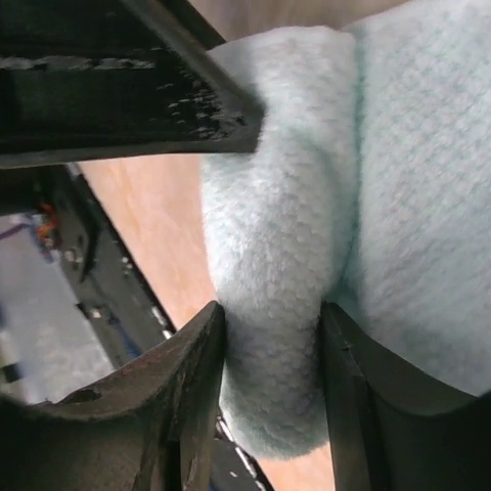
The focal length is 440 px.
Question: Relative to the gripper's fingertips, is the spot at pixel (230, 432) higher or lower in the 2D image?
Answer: Lower

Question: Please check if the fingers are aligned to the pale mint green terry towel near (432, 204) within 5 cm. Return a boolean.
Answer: False

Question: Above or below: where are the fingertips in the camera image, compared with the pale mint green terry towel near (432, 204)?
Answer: Below

